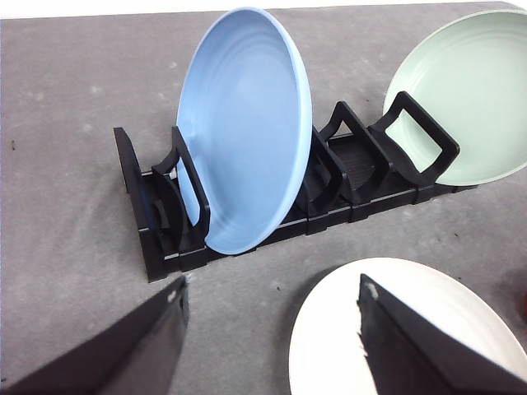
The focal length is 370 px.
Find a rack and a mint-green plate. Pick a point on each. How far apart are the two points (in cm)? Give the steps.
Rack: pixel (361, 168), depth ≈ 46.4 cm
Mint-green plate: pixel (465, 73), depth ≈ 44.9 cm
Difference in the image plane ≈ 16.4 cm
Depth difference = 46.4 - 44.9 = 1.5 cm
Total distance = sqrt(difference in the image plane^2 + depth difference^2) = sqrt(16.4^2 + 1.5^2) = 16.5 cm
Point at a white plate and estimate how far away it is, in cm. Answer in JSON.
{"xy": [328, 364], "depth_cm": 30.7}
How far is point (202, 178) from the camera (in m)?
0.38
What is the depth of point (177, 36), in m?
0.60
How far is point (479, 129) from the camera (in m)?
0.43
